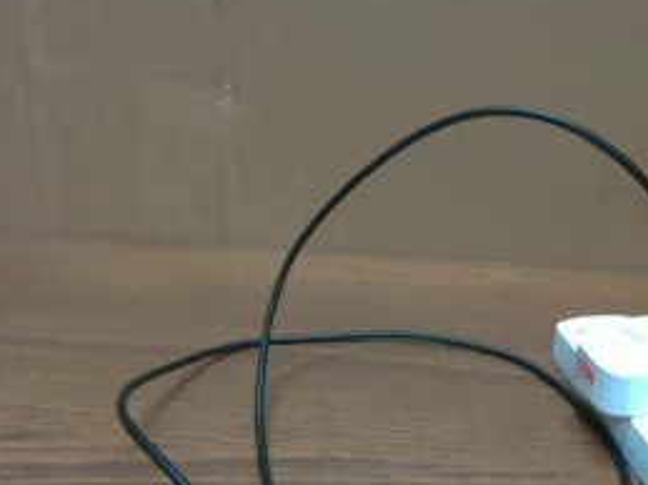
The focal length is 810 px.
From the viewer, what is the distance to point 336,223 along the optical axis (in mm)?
632

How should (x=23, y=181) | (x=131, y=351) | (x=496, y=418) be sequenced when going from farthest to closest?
(x=23, y=181) > (x=131, y=351) > (x=496, y=418)

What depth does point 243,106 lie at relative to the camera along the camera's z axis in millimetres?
613

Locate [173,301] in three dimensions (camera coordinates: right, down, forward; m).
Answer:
(-0.099, 0.040, 0.562)

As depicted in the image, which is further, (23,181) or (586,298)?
(23,181)

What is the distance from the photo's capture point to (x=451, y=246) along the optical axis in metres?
0.622

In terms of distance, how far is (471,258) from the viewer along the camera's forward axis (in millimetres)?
623

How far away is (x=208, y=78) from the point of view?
0.610 m

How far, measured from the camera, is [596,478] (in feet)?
1.236

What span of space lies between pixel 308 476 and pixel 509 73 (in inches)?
12.78

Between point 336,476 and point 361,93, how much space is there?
302mm

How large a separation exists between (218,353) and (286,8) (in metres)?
0.248

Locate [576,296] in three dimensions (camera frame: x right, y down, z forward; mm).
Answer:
(180, 38, 561)

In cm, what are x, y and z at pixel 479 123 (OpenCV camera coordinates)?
(11.3, -8.6, 58.5)

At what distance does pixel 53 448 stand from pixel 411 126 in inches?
12.85

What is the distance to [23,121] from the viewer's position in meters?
0.649

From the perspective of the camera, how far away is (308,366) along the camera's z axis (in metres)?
0.482

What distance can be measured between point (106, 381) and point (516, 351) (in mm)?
242

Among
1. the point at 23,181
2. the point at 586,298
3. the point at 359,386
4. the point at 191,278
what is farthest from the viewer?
the point at 23,181

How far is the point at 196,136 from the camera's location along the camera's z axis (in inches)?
24.72

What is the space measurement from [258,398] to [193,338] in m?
0.100

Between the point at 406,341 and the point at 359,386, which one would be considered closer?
the point at 359,386

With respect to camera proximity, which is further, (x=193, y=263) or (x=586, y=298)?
(x=193, y=263)
